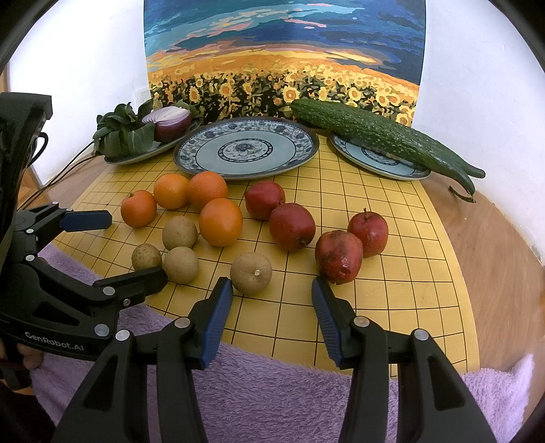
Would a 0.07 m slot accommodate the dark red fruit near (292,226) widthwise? yes
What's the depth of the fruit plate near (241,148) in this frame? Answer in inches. Its depth is about 10 in.
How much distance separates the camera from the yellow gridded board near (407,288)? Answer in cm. About 12 cm from the camera.
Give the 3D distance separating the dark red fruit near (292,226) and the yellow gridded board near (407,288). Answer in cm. roughly 10 cm
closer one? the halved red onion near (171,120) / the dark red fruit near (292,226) That would be the dark red fruit.
